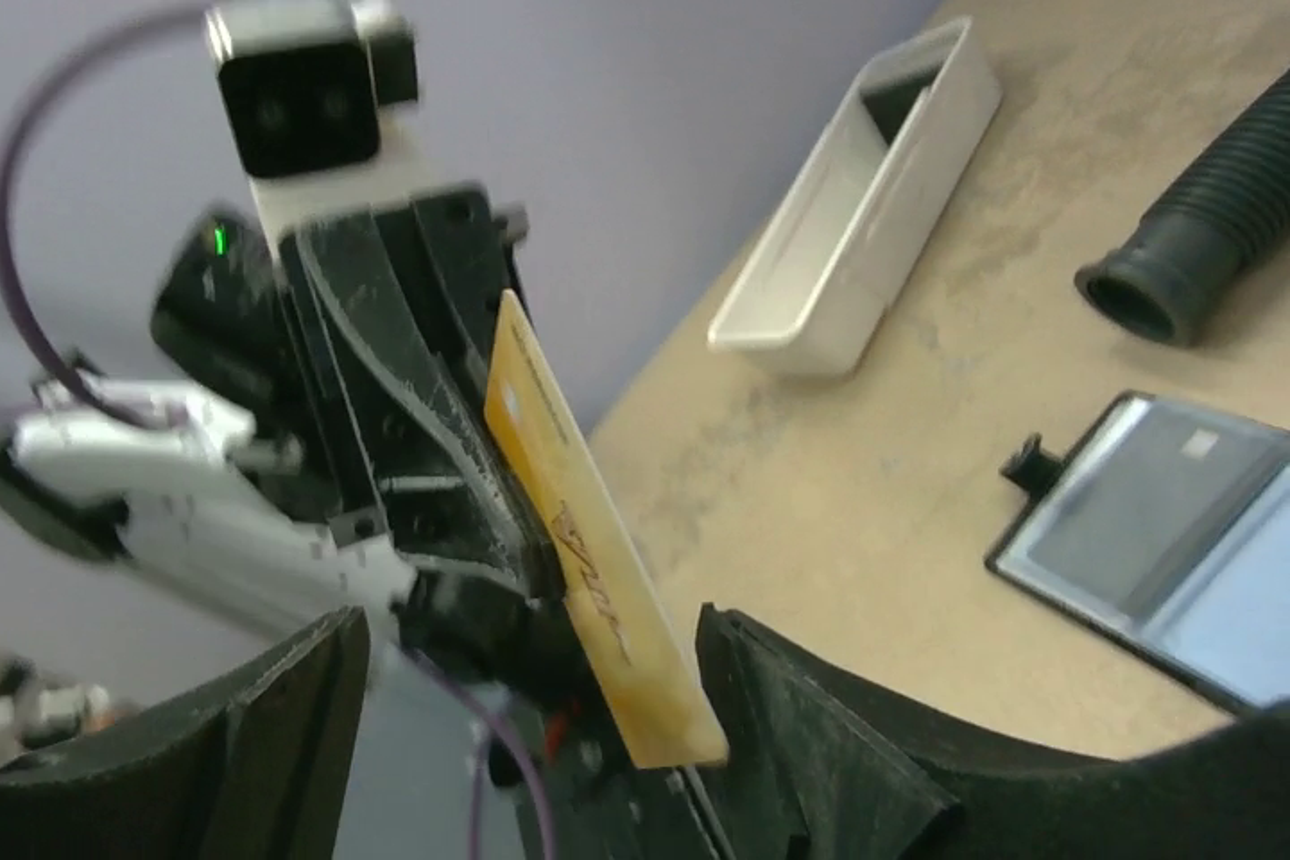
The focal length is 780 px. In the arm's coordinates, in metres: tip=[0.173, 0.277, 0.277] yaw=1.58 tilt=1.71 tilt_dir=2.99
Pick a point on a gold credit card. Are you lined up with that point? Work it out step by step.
Gold credit card: at (586, 543)
Going straight down, the gripper lands at: (577, 604)
Offset right in the image: about 0.011 m
Offset up in the image: about 0.002 m
Image right, in the arm's axes = (cos(yaw), sin(yaw)) = (cos(1.58), sin(1.58)) = (-0.009, 1.000)
Image up, in the arm's axes = (-sin(yaw), cos(yaw)) = (-1.000, -0.009)
Move = offset right * image right + offset up * image up = 0.011 * (-0.009, 1.000) + 0.002 * (-1.000, -0.009) = (-0.002, 0.011) m
New position = tip + move = (0.173, 0.277) + (-0.002, 0.011) = (0.171, 0.288) m
Length of the move = sqrt((-0.002)^2 + 0.011^2) = 0.011 m
Lined up (within 0.02 m)? 0.011 < 0.02, so yes
